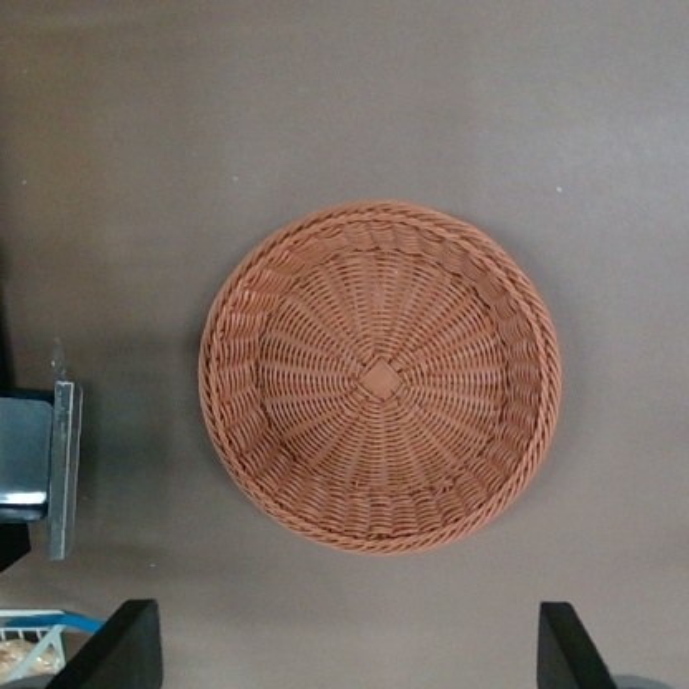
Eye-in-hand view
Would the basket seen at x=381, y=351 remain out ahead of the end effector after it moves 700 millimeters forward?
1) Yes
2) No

2) No

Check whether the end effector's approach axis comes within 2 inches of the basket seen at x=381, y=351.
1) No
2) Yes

2) Yes

